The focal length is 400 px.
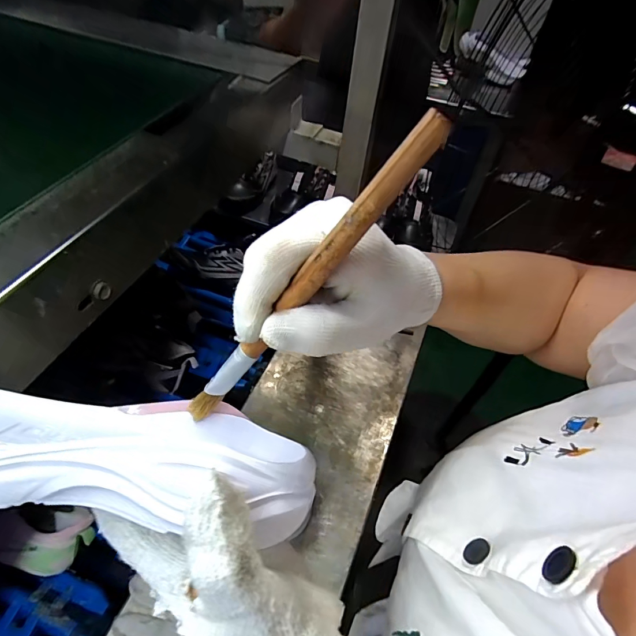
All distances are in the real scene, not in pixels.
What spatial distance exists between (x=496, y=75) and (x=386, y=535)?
1.94m

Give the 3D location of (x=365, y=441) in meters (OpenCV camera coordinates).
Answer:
(0.073, 0.194, 0.616)

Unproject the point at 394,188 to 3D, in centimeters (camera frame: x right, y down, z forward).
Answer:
(2.6, -4.4, 14.2)

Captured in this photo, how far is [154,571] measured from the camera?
0.18 metres

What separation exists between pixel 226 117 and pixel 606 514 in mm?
585

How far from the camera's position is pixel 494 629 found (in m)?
0.18

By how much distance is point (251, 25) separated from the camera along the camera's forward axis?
6.390 ft

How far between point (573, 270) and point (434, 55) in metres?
1.99

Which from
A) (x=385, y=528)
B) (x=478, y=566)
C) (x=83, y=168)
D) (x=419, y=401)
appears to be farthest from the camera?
(x=419, y=401)

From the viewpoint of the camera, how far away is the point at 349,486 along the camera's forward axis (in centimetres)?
56.5

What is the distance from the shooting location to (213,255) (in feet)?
2.85

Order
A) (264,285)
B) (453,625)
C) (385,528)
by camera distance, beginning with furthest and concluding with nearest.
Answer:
(385,528) > (453,625) > (264,285)

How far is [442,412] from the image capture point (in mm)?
1409

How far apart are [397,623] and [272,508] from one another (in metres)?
0.15

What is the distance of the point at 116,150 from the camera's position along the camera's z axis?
0.40m

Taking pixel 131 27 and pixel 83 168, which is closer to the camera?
pixel 83 168

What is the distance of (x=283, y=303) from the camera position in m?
0.17

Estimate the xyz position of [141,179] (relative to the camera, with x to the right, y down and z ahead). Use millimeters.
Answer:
(-157, -122, 362)

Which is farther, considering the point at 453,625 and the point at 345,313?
the point at 453,625

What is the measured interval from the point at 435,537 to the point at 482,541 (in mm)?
31

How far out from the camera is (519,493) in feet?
0.81

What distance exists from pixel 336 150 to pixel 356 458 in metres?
0.46

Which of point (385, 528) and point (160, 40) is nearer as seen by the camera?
point (385, 528)
